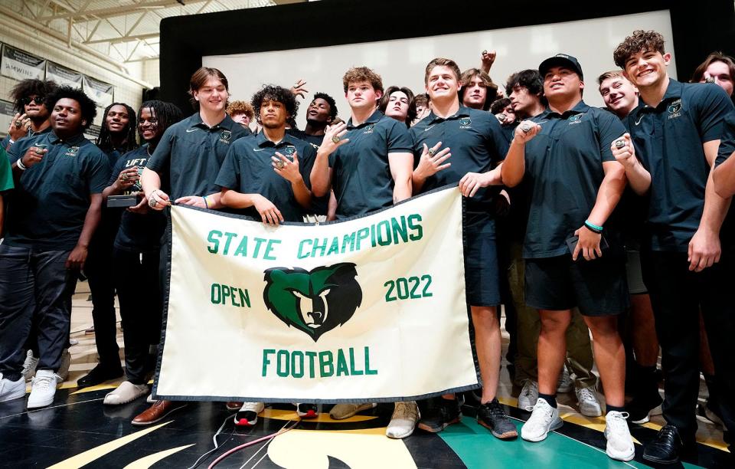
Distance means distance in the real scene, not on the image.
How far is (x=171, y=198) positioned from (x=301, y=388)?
4.74 ft

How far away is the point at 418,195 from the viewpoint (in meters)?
2.28

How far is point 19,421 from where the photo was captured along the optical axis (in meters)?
2.54

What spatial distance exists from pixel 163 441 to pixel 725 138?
3064mm

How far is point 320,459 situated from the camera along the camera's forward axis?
2.03 meters

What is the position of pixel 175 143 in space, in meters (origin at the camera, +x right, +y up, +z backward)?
(-1.23, 0.58, -2.75)

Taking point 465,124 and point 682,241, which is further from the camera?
point 465,124

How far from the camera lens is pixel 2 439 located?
7.57 feet

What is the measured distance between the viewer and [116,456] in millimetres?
2102

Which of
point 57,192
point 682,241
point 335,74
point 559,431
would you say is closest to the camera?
point 682,241

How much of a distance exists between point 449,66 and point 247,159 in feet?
4.33

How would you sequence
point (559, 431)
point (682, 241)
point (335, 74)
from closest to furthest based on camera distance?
point (682, 241), point (559, 431), point (335, 74)

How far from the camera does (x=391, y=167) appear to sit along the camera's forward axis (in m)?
2.46

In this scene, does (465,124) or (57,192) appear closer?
(465,124)

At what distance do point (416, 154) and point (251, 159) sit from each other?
3.27ft

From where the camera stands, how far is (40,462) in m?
2.05

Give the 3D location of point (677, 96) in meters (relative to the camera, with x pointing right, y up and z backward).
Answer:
(1.47, 0.65, -2.03)

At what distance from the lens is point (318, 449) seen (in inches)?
84.0

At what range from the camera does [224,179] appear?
2580mm

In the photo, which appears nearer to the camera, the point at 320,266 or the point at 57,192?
the point at 320,266

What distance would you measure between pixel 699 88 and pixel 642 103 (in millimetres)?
234

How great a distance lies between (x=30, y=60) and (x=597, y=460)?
14.4 meters

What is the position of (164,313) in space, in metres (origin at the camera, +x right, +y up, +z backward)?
(-1.16, -0.45, -2.46)
